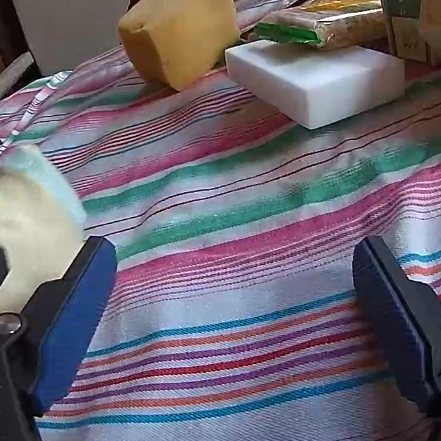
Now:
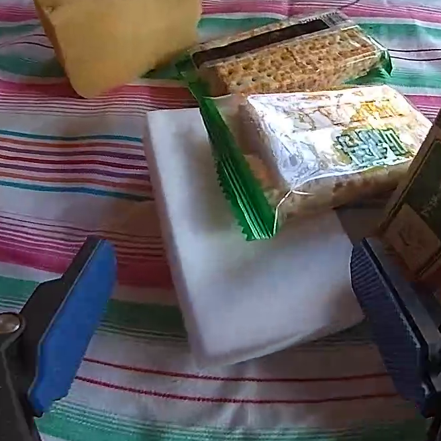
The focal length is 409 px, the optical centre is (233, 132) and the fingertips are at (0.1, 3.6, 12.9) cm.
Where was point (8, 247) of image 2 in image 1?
[154, 166]
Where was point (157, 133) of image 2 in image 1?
[237, 52]
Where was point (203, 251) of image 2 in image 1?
[286, 71]
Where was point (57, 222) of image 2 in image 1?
[185, 142]
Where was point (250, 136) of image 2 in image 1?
[290, 21]
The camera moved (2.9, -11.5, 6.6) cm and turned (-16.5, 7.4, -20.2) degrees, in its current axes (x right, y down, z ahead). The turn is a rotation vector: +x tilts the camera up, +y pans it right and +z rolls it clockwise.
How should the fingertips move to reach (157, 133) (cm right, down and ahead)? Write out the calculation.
Match in image 1: (237, 52)
Lens distortion: small
With the camera's turn undone = (237, 52) rotated by (16.5, -7.4, 20.2) degrees = (235, -82)
Disparity in y = -82 - 133 = -215 px
Pixels from centre = -82 - 132 = -214 px
Depth = (focal length × move down - pixels from centre × move ahead) / disparity = (409 × (-11.5) - (-214) × 6.6) / (-215) = (-4703.5 - (-1412.4)) / (-215) = -3291.1 / (-215) = 15.3 cm
Right of the camera = (x - centre x) × depth / focal length = (157 - 233) × 15.3 / 409 = -2.8 cm
Down from the camera = (y - centre y) × depth / focal length = (133 - 132) × 15.3 / 409 = 0.0 cm
From the fingertips = (right, down, depth) - fingertips = (-2.8, 0.0, 15.3) - (0.1, 3.6, 12.9) = (-2.9, -3.6, 2.4) cm
Is that point where the fingertips would close? no
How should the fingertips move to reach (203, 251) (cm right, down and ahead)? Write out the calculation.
Match in image 1: (286, 71)
Lens distortion: small
With the camera's turn undone = (286, 71) rotated by (16.5, -7.4, 20.2) degrees = (276, -39)
Disparity in y = -39 - 251 = -290 px
Pixels from centre = -39 - 132 = -171 px
Depth = (focal length × move down - pixels from centre × move ahead) / disparity = (409 × (-11.5) - (-171) × 6.6) / (-290) = (-4703.5 - (-1128.6)) / (-290) = -3574.9 / (-290) = 12.3 cm
Right of the camera = (x - centre x) × depth / focal length = (203 - 233) × 12.3 / 409 = -0.9 cm
Down from the camera = (y - centre y) × depth / focal length = (251 - 132) × 12.3 / 409 = 3.6 cm
From the fingertips = (right, down, depth) - fingertips = (-0.9, 3.6, 12.3) - (0.1, 3.6, 12.9) = (-1.0, 0.0, -0.6) cm
Is that point where the fingertips would close? yes
